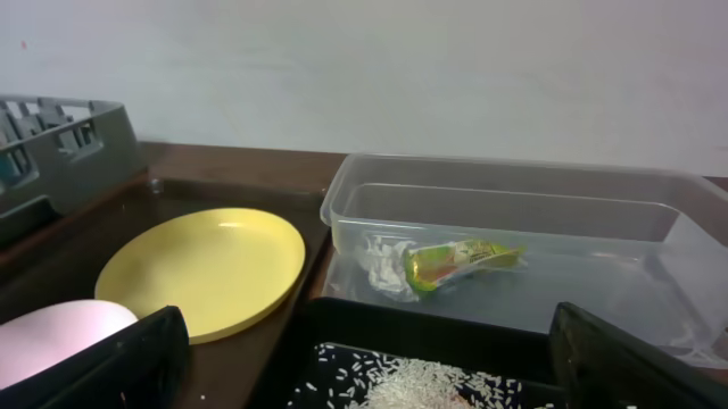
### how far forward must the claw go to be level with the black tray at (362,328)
141mm or so.

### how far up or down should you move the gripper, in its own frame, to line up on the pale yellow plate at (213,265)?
It's 138mm down in the gripper's frame.

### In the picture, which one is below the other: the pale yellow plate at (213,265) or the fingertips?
In the picture, the fingertips are below the pale yellow plate at (213,265).

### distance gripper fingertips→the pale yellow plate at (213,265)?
310mm in a straight line.

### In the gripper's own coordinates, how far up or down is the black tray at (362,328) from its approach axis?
Go 130mm down.

